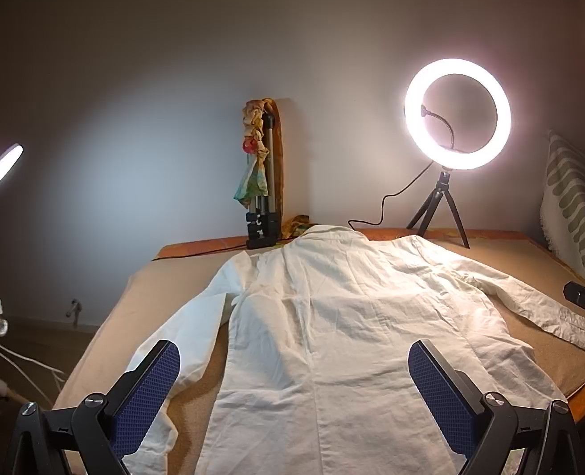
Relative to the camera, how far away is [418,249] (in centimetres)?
54.3

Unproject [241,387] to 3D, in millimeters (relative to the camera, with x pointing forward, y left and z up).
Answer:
(272, 58, -167)

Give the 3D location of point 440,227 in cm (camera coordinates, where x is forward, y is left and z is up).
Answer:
(70.5, -42.1, 3.5)

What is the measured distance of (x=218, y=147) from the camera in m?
0.59

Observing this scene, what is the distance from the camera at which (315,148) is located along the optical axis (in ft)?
1.98

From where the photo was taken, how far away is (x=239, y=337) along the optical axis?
1.101 feet

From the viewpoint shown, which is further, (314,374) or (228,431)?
(314,374)

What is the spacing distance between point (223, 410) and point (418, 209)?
64.7 centimetres

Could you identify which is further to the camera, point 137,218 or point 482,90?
point 137,218

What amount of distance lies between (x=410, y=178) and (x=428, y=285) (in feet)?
1.03

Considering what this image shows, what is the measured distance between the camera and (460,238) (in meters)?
0.64

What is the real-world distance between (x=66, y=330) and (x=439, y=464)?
1.22 metres

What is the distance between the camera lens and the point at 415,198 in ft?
2.16

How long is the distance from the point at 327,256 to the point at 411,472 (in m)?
0.41

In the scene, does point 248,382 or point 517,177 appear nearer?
point 248,382

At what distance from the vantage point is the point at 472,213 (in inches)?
27.07

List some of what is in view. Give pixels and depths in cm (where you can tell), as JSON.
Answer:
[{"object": "white long-sleeved shirt", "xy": [326, 350], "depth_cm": 32.0}, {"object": "tan table cover", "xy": [536, 269]}]

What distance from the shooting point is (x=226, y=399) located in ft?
0.84
